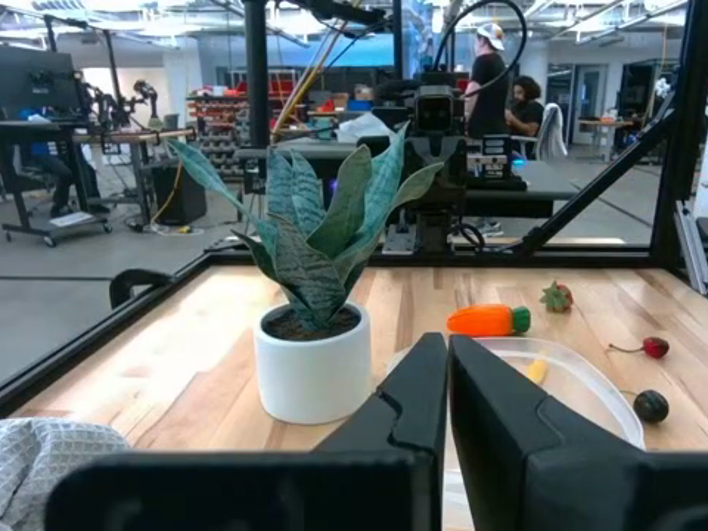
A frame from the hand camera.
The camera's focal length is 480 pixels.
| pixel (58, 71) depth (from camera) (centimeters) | 355.7 |
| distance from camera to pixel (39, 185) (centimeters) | 394.6 |
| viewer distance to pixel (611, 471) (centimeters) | 3.7 |
